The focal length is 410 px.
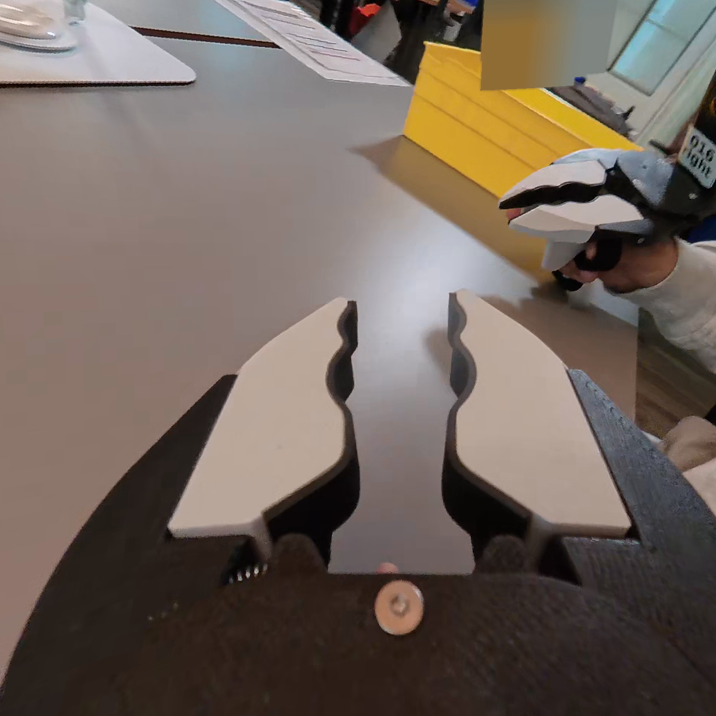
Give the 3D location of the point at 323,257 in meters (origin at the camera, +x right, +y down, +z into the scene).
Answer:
(-0.021, -0.073, 0.285)

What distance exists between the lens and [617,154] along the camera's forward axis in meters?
0.288

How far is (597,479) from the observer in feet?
0.218

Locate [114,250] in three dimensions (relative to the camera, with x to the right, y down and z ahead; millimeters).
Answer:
(-125, -59, 230)

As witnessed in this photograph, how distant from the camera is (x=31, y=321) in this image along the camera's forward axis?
190 mm

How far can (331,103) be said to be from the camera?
490 millimetres

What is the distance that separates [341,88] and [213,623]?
0.633 m

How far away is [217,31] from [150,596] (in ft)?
2.149

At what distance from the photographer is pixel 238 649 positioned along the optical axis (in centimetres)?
5.1

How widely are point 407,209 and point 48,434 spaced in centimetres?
31.5

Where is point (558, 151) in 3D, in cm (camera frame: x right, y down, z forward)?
(21.9, -22.6, 40.0)

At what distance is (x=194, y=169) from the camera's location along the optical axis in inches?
11.91

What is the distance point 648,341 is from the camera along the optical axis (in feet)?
6.689

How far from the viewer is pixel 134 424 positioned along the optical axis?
0.575 ft

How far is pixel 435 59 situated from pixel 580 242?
12.31 inches

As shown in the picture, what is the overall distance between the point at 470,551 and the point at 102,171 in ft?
0.988

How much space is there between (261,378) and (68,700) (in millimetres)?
55

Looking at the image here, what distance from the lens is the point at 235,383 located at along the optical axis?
9.5cm
